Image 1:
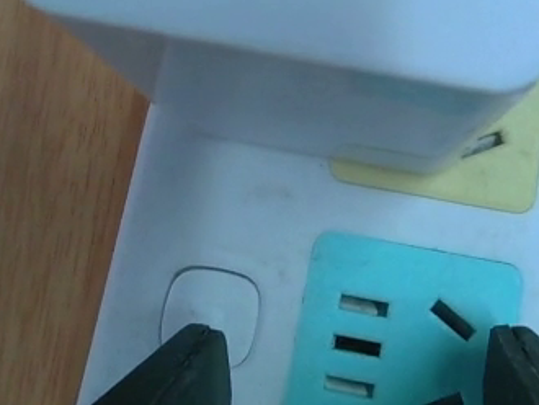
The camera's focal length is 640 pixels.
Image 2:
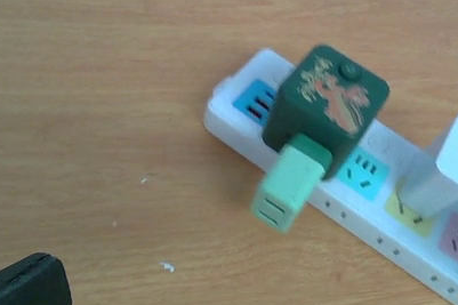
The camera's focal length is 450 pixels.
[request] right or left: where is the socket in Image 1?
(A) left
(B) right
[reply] B
